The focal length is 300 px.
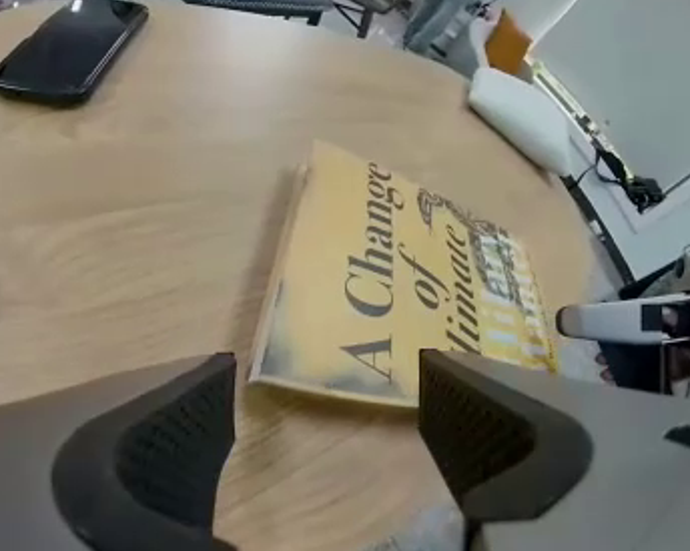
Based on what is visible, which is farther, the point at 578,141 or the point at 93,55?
the point at 578,141

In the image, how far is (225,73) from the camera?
8.54 inches

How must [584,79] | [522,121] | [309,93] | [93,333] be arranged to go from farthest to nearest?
[584,79], [522,121], [309,93], [93,333]

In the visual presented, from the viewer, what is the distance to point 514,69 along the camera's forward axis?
1.914 metres

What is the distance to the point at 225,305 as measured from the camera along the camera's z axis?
15.2 cm

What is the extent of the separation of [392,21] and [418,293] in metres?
2.950

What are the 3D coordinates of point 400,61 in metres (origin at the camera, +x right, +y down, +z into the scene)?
(0.099, -0.355, 0.421)

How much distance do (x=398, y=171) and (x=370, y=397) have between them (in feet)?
0.691

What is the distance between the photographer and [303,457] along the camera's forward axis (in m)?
0.138

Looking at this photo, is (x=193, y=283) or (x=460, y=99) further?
(x=460, y=99)

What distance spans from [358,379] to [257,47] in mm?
328

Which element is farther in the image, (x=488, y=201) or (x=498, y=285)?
(x=488, y=201)

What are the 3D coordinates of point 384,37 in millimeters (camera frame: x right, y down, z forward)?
(317, -1719, 1759)

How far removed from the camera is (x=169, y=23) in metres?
0.206

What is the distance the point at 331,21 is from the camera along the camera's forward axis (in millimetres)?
1481

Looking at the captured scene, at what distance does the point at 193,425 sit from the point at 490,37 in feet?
9.170

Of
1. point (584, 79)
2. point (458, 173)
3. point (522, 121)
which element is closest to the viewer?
point (458, 173)

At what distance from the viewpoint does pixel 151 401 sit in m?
0.058

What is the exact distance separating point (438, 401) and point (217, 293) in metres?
0.116

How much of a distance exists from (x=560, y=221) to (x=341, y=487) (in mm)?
518

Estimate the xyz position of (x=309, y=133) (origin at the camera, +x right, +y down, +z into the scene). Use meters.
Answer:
(-0.030, -0.121, 0.237)

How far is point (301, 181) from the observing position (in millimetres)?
175

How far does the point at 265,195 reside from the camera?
0.625 feet
